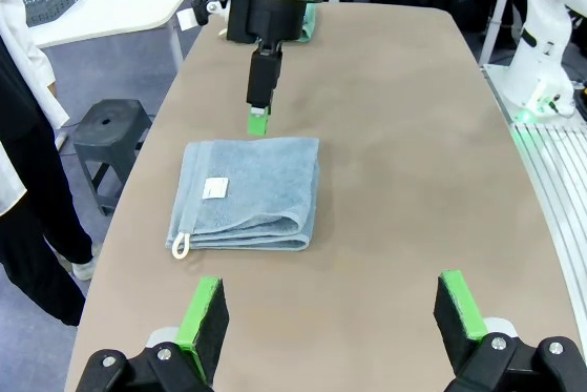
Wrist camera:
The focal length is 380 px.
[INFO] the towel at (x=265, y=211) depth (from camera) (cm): 47.1
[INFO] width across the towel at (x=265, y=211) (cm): 18.9
